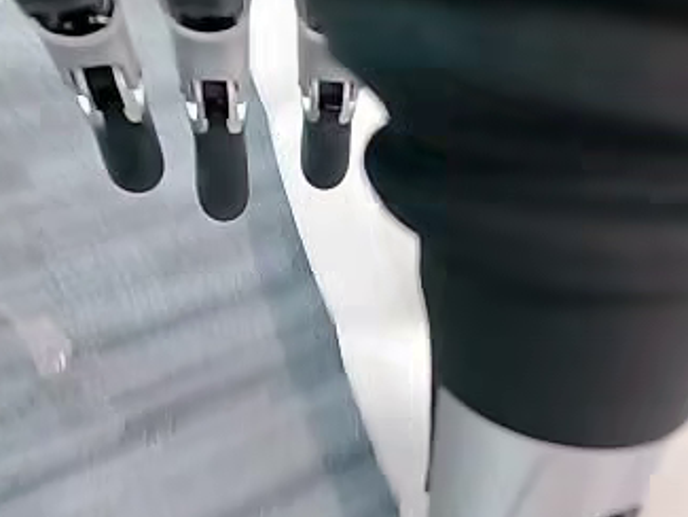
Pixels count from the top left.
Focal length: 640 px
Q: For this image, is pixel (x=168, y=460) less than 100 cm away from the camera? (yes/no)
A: Yes
